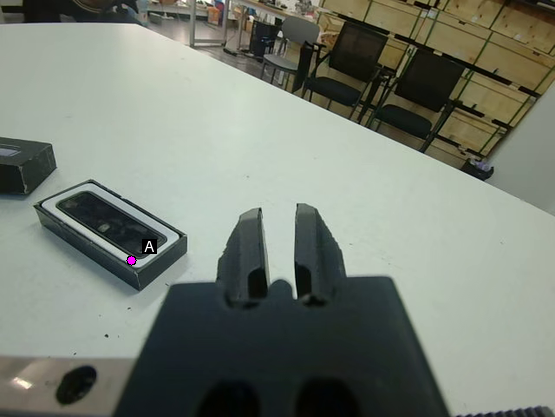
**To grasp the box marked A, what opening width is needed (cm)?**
5.2 centimeters

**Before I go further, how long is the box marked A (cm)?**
11.0 centimeters

